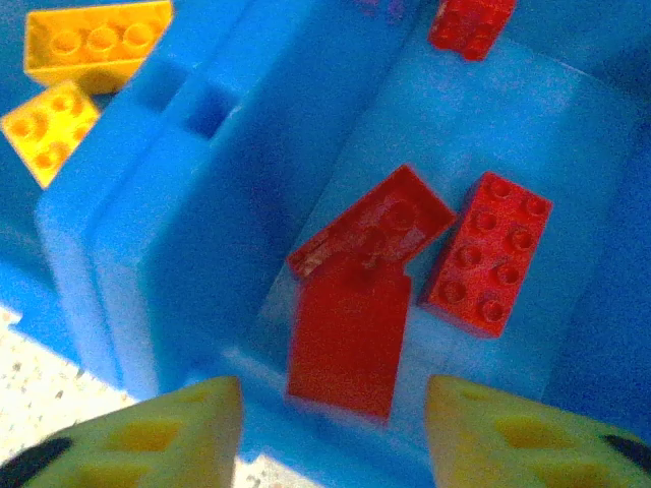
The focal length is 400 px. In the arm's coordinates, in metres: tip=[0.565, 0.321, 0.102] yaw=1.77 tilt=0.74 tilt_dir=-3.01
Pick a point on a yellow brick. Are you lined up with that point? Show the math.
Yellow brick: at (48, 126)
Spot straight below the gripper: (328, 390)
Offset right in the picture ≈ -0.103 m
Offset up in the picture ≈ 0.094 m
Picture right, in the arm's axes = (cos(yaw), sin(yaw)) = (cos(1.77), sin(1.77)) = (-0.198, 0.980)
Picture up, in the arm's axes = (-sin(yaw), cos(yaw)) = (-0.980, -0.198)
Move = offset right * picture right + offset up * picture up = -0.103 * (-0.198, 0.980) + 0.094 * (-0.980, -0.198) = (-0.072, -0.120) m
New position = tip + move = (0.565, 0.321) + (-0.072, -0.120) = (0.493, 0.201) m
Distance to move = sqrt((-0.072)^2 + (-0.120)^2) = 0.140 m
Lined up (within 0.02 m)? 0.140 >= 0.02, so no
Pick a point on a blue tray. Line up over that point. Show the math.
Blue tray: at (270, 111)
Spot straight below the gripper: (328, 390)
Offset right in the picture ≈ -0.013 m
Offset up in the picture ≈ 0.060 m
Picture right, in the arm's axes = (cos(yaw), sin(yaw)) = (cos(1.77), sin(1.77)) = (-0.198, 0.980)
Picture up, in the arm's axes = (-sin(yaw), cos(yaw)) = (-0.980, -0.198)
Move = offset right * picture right + offset up * picture up = -0.013 * (-0.198, 0.980) + 0.060 * (-0.980, -0.198) = (-0.056, -0.025) m
New position = tip + move = (0.565, 0.321) + (-0.056, -0.025) = (0.509, 0.296) m
Distance to move = sqrt((-0.056)^2 + (-0.025)^2) = 0.061 m
Lined up to begin with (within 0.02 m)? 0.061 >= 0.02, so no
